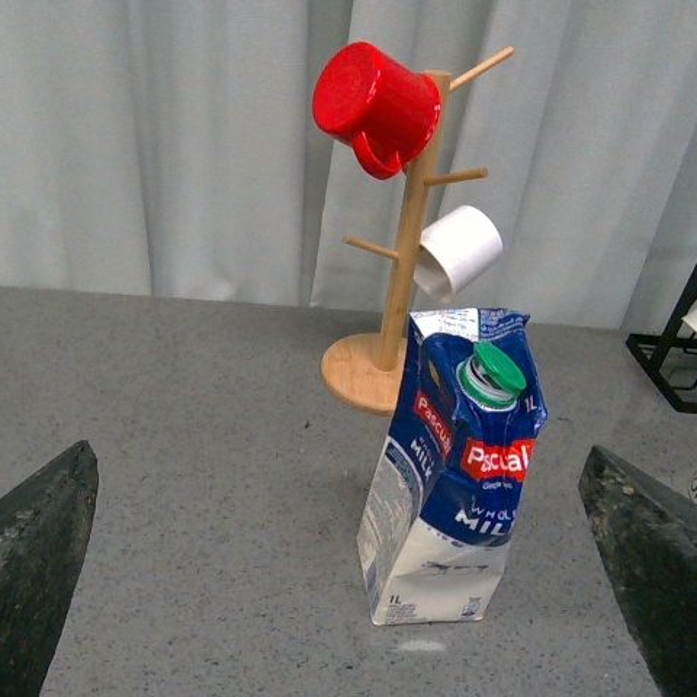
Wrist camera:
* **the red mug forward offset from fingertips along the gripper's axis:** 35 cm
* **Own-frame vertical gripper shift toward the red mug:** up
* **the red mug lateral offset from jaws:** 6 cm to the right
